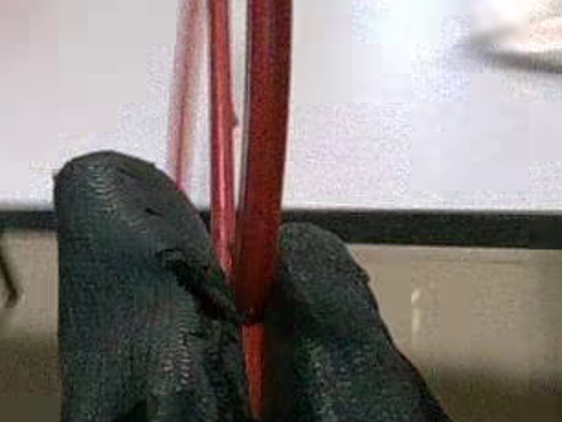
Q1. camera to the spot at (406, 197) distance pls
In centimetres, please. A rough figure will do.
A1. 24 cm

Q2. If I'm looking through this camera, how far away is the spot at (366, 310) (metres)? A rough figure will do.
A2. 0.07 m

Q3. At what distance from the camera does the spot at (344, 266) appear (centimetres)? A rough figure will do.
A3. 8 cm

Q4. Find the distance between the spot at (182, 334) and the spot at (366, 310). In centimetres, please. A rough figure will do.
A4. 2 cm

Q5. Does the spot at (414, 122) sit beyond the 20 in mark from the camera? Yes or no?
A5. No

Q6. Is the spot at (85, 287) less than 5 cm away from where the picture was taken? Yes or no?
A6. No

